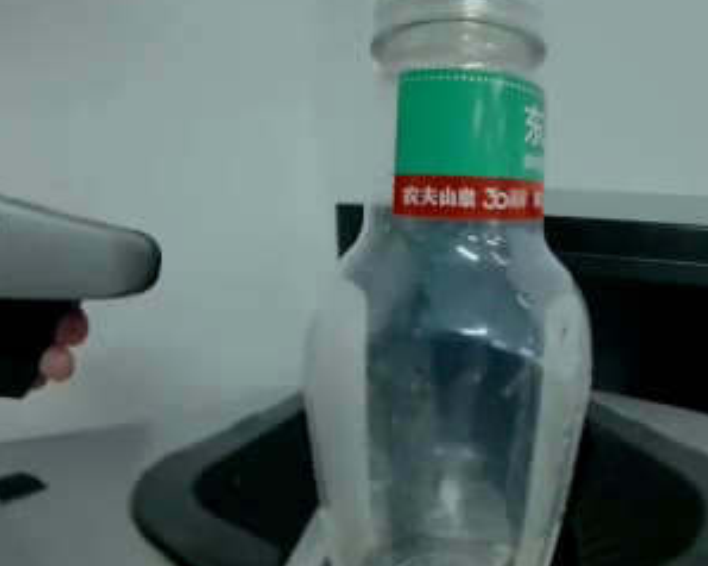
| distance from camera to the bottle near (452, 362) | 2 inches |
| the bottle near (452, 362)–the point at (607, 60) distance | 21 inches |
| depth of the point at (364, 336) | 3 inches |
| depth to the point at (155, 196) | 19 inches |
| the point at (607, 60) depth value | 14 inches |
| the point at (253, 288) depth estimate | 25 inches |
| nearer of the point at (614, 229) and the point at (533, 189) | the point at (533, 189) |
| the point at (169, 357) observed depth | 22 inches |
